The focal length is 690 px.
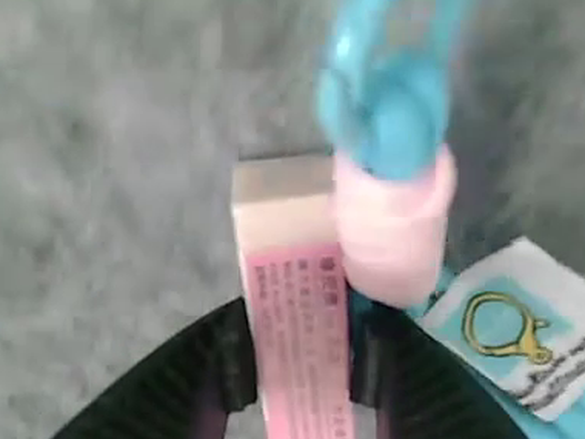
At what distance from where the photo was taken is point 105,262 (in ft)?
0.424

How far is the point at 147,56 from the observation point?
10.8cm

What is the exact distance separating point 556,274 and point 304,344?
0.044 metres

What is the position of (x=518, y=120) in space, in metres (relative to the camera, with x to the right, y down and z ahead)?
(0.035, -0.015, 0.106)

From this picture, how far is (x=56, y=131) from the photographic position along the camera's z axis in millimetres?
117

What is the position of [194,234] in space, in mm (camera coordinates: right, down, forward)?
(-17, 3, 124)

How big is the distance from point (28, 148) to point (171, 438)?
2.15 inches

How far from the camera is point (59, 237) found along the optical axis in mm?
128

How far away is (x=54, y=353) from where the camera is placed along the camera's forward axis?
14.2 cm

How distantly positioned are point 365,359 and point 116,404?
4.1cm

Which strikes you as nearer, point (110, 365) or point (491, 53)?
point (491, 53)

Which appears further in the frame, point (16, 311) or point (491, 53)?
point (16, 311)

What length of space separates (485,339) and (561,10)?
0.059 metres

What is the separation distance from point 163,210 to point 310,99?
3.3 cm

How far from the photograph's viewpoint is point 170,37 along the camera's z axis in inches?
4.19

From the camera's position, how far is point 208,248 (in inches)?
4.92

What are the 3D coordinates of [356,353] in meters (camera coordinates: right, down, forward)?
(0.011, 0.023, 0.121)

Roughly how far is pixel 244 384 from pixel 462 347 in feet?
0.134

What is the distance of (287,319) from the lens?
0.118 m

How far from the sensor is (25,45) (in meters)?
0.110

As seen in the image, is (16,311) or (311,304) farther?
(16,311)
